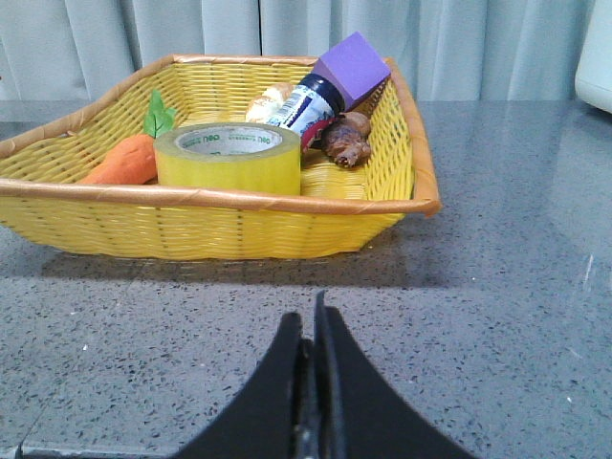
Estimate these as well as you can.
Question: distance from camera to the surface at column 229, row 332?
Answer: 24.5 cm

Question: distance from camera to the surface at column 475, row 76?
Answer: 70.0 cm

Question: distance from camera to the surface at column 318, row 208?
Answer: 25.9 cm

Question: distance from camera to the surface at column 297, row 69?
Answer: 57.8 cm

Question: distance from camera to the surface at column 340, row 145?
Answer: 43.4 cm

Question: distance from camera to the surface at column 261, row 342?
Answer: 23.8 cm

